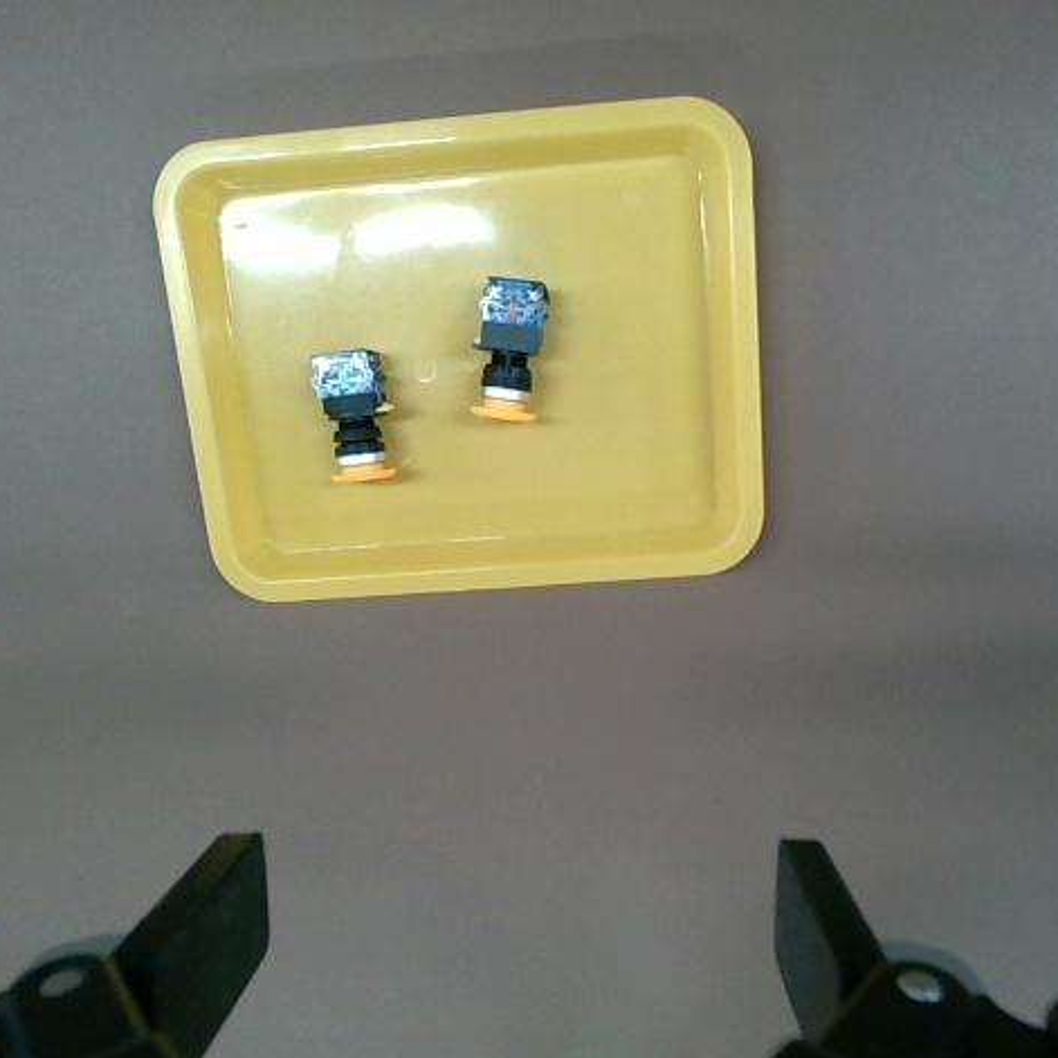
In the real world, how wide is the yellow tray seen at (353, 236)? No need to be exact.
around 33 cm
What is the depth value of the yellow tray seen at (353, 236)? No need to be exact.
around 51 cm
